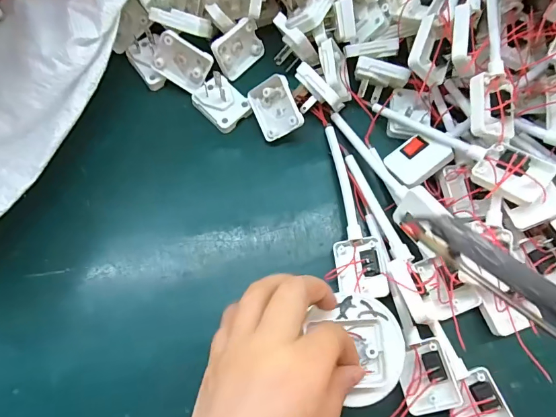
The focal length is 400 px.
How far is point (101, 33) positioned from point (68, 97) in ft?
0.191

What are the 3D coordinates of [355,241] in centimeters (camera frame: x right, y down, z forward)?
(6.2, 2.7, 31.8)

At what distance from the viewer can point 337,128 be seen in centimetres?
35.9

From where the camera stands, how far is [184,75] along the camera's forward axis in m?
0.366

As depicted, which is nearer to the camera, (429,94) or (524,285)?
(524,285)

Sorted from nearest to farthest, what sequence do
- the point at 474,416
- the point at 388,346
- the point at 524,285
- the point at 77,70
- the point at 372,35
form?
1. the point at 524,285
2. the point at 388,346
3. the point at 474,416
4. the point at 77,70
5. the point at 372,35

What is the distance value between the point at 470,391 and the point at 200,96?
1.055 ft

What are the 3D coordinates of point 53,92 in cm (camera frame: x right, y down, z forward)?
(-17.7, -9.2, 31.3)

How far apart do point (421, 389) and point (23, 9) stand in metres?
0.453

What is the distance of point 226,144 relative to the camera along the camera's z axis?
0.358 metres

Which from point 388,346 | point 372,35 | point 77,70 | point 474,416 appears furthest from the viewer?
point 372,35

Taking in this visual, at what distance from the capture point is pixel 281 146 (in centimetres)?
35.8

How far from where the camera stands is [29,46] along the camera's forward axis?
0.322 m

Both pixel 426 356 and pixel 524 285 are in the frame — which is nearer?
pixel 524 285

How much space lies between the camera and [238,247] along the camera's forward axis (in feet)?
1.081

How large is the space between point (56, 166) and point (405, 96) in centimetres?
31.4

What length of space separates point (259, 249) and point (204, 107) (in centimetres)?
13.7

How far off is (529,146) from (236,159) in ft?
0.818

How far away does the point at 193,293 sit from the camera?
326 millimetres

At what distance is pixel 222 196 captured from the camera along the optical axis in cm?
34.3

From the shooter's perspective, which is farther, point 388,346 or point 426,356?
point 426,356

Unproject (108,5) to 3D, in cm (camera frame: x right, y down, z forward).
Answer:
(-13.7, -16.4, 32.0)

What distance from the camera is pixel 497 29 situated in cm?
30.3
